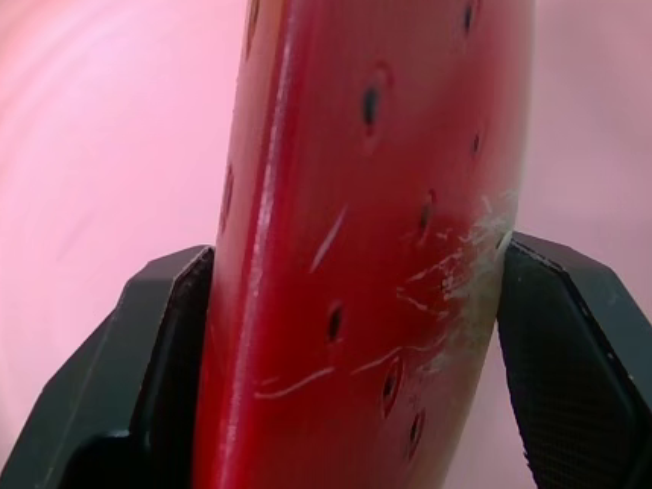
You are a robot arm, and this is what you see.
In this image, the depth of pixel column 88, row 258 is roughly 138 millimeters.
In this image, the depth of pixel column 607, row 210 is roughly 129 millimeters.
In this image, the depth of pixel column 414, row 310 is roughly 75 millimeters.
